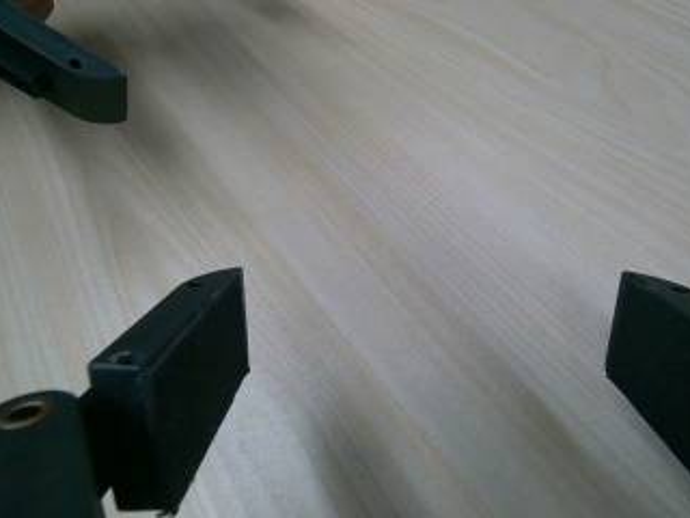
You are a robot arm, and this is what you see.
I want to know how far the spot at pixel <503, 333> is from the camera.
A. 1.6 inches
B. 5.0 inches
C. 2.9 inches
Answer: B
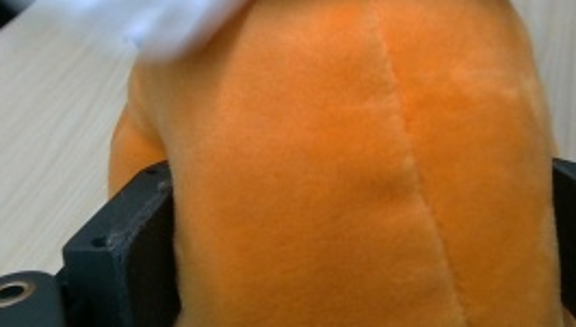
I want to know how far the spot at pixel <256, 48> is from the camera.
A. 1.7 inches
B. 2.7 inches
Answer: B
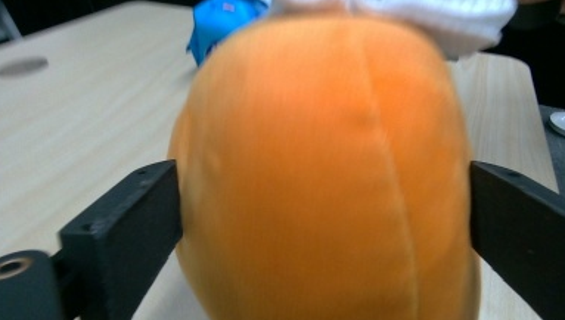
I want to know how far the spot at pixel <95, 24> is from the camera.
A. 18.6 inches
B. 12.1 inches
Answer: A
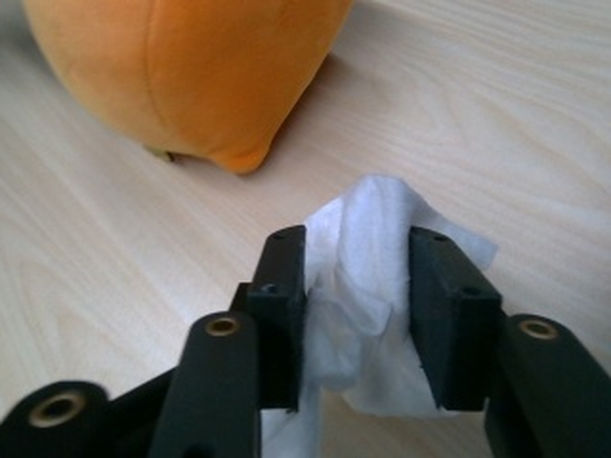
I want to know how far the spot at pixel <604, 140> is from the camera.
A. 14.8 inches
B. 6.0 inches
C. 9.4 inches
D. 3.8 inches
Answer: B
